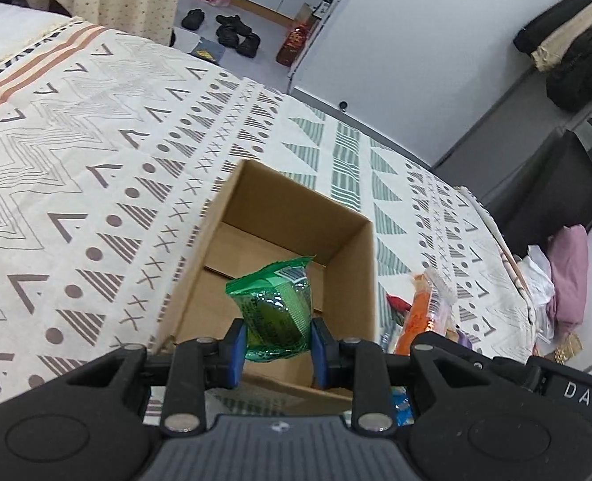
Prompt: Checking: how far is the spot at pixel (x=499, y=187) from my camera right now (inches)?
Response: 49.6

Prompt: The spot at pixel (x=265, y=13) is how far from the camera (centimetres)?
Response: 215.0

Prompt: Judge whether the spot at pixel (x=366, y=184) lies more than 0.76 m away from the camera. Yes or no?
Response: No

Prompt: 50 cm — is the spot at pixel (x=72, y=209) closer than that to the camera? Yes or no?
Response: Yes

